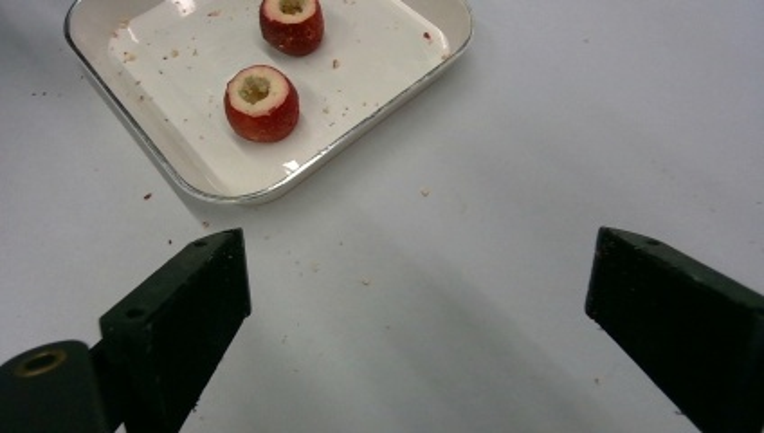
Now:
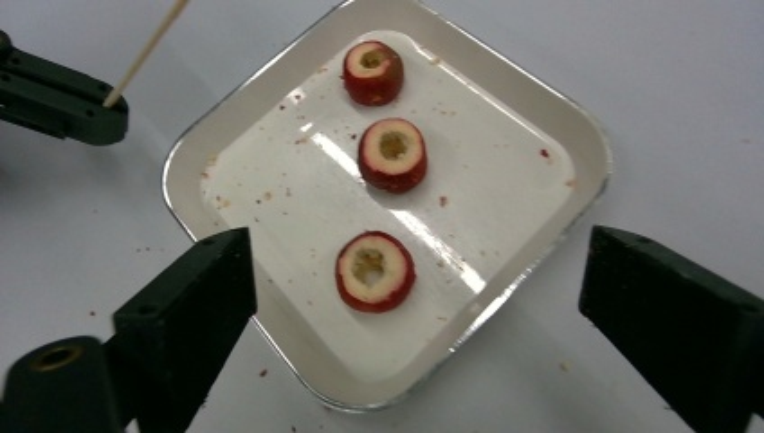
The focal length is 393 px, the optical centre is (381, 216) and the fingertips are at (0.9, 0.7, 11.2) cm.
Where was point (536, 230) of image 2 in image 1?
[411, 88]
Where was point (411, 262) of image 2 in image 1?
[295, 92]
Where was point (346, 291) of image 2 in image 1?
[231, 105]
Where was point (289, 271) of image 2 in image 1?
[186, 112]
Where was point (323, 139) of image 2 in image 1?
[234, 14]
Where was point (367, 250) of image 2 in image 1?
[255, 78]
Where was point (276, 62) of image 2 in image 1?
out of view
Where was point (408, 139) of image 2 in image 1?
[305, 2]
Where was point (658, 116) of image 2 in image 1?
[522, 18]
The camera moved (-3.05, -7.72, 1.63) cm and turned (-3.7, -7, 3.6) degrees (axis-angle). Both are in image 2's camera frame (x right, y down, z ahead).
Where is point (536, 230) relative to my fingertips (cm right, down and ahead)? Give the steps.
In image 1: (411, 88)
Lens distortion: small
Without the rotation = (411, 88) rotated by (3.7, 7, -3.6) degrees = (452, 54)
Parallax in y = 54 - 230 = -176 px
Pixels from centre = 54 - 216 = -162 px
Depth = (focal length * move down - pixels from centre * move ahead) / parallax = (393 * (-7.72) - (-162) * 1.63) / (-176) = (-3033.96 - (-264.06)) / (-176) = -2769.9 / (-176) = 15.7 cm
Right of the camera = (x - centre x) * depth / focal length = (536 - 381) * 15.7 / 393 = 6.2 cm
Down from the camera = (y - centre y) * depth / focal length = (230 - 216) * 15.7 / 393 = 0.6 cm
From the fingertips = (right, down, depth) - fingertips = (6.2, 0.6, 15.7) - (0.9, 0.7, 11.2) = (5.3, -0.1, 4.5) cm
Between the fingers? no
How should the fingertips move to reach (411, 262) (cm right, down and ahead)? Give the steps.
In image 1: (295, 92)
Lens distortion: small
Without the rotation = (295, 92) rotated by (3.7, 7, -3.6) degrees = (335, 71)
Parallax in y = 71 - 262 = -191 px
Pixels from centre = 71 - 216 = -145 px
Depth = (focal length * move down - pixels from centre * move ahead) / parallax = (393 * (-7.72) - (-145) * 1.63) / (-191) = (-3033.96 - (-236.35)) / (-191) = -2797.61 / (-191) = 14.6 cm
Right of the camera = (x - centre x) * depth / focal length = (411 - 381) * 14.6 / 393 = 1.1 cm
Down from the camera = (y - centre y) * depth / focal length = (262 - 216) * 14.6 / 393 = 1.7 cm
From the fingertips = (right, down, depth) - fingertips = (1.1, 1.7, 14.6) - (0.9, 0.7, 11.2) = (0.2, 1.0, 3.4) cm
Between the fingers? no
